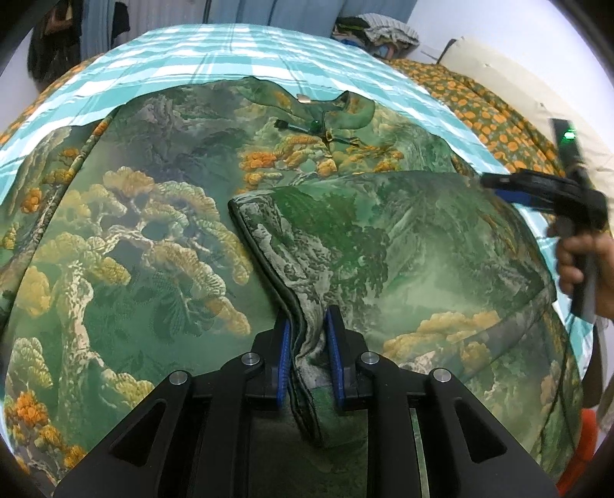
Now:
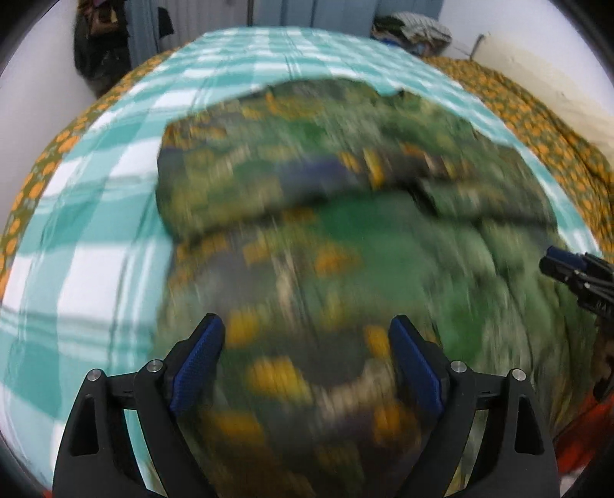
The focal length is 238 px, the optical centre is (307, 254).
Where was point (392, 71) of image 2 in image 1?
[345, 71]
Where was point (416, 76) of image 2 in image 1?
[374, 77]
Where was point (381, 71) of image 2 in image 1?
[328, 70]
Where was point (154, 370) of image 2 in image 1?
on the gripper
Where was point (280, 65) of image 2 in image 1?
[189, 66]
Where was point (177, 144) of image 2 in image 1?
out of view
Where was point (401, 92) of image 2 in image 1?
[345, 95]
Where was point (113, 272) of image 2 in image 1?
out of view
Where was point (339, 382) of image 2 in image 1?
moved
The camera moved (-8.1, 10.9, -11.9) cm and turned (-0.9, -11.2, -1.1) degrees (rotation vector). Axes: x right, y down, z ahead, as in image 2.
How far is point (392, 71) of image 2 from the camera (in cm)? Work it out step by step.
In image 1: (345, 71)
Lens distortion: too large to triangulate
Depth ≈ 59.0 cm
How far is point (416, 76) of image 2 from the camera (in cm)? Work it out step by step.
In image 1: (374, 77)
Lens distortion: too large to triangulate
Depth ≈ 62.9 cm
